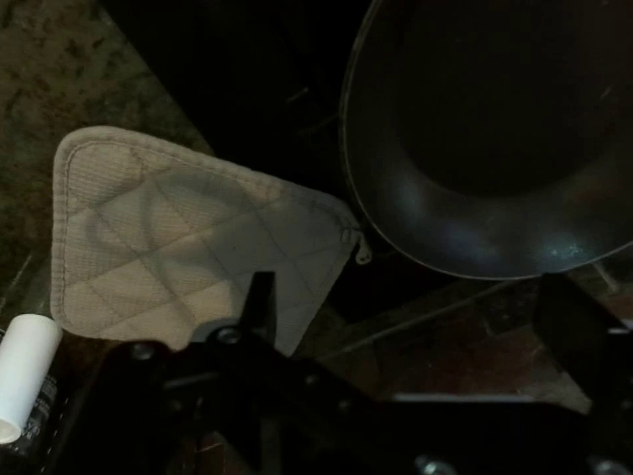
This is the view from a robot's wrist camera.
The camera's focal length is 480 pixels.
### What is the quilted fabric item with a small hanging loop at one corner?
It is a pot holder.

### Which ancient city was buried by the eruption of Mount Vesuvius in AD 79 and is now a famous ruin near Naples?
Pompeii was buried by that eruption.

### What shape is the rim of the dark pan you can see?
Round

### the depth at pixel 261,179 in centimeters?
31.5

### Tell me the distance from the camera to pixel 507,149. I need it in centimeters.
27.8

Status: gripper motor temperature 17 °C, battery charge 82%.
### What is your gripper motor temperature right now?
My gripper motor temperature is 17 °C.

### If I'm looking through this camera, how far away is the pan near 521,131 in centimeters?
27.3

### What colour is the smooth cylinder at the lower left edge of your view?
White

### Please report the distance between the lens and pixel 47,266. I need it in centimeters.
36.5

